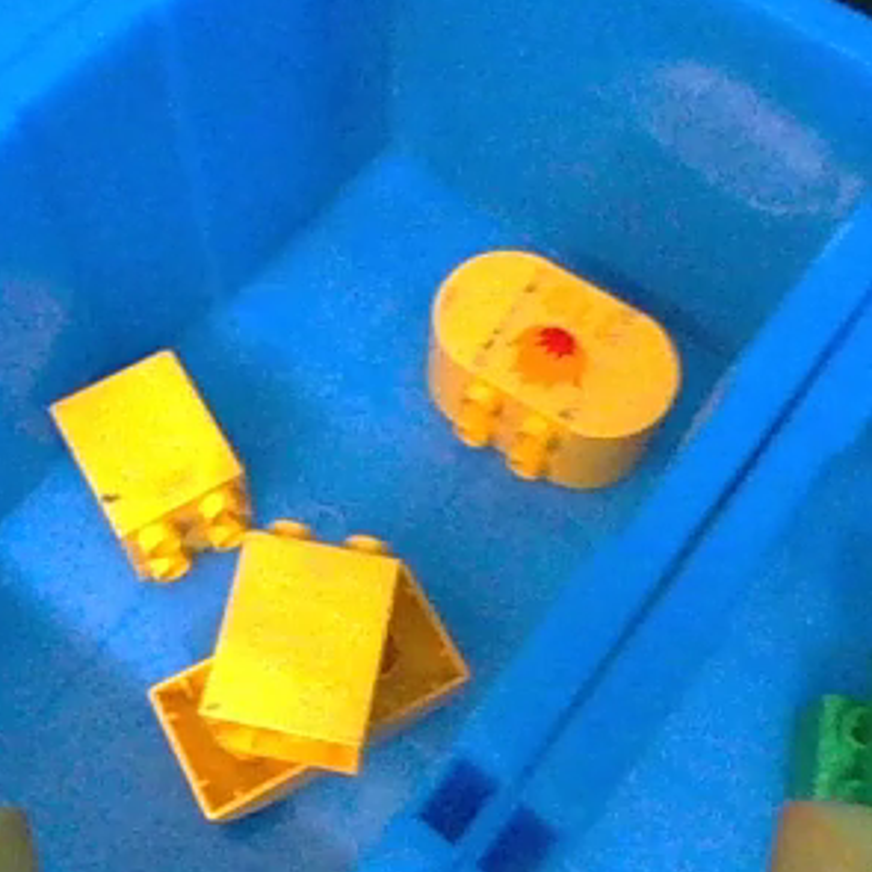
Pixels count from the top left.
[request] Please say whether the yellow brick seen at [149, 444] is narrow enough for gripper fingers that open to 2 cm. True or false?
[reply] false
[request] Does the yellow brick seen at [149, 444] have to move left or right to be centred horizontally in the picture?
[reply] right
